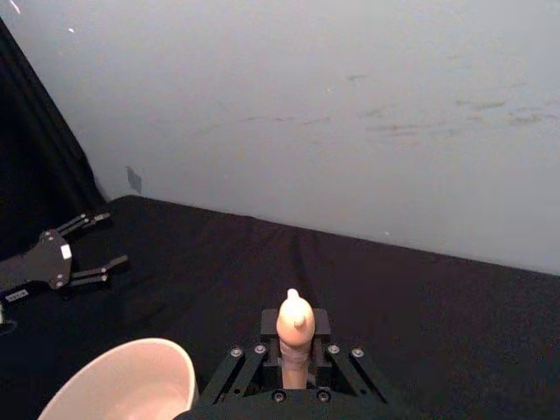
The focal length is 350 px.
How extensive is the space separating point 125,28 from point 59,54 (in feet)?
0.880

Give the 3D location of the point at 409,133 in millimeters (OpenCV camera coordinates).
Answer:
(142, -83, 370)

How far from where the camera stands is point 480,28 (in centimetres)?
28.6

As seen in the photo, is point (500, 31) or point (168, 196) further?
point (168, 196)

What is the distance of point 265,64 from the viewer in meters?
0.432

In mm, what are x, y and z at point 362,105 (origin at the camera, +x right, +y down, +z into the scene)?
(95, -118, 385)

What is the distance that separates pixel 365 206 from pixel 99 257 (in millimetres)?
483

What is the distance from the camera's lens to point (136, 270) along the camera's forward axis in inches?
21.91

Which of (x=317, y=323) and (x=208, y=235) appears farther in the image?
(x=208, y=235)

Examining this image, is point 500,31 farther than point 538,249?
No

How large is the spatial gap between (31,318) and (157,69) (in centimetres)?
42.7

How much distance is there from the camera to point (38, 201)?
89.9 centimetres

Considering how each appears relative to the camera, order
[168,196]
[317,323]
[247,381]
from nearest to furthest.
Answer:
[247,381], [317,323], [168,196]

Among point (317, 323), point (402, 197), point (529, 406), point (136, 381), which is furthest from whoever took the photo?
point (402, 197)

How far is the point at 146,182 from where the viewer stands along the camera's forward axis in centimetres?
78.8

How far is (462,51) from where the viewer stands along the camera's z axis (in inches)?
11.90

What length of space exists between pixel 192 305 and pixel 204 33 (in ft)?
1.191

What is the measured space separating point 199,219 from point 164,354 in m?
0.368

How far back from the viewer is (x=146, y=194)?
0.821m

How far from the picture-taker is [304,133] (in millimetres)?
454

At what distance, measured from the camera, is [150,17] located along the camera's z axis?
0.504 meters

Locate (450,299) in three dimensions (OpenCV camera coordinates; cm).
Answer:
(17.8, 9.3, 35.4)

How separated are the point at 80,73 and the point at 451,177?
72.5 cm
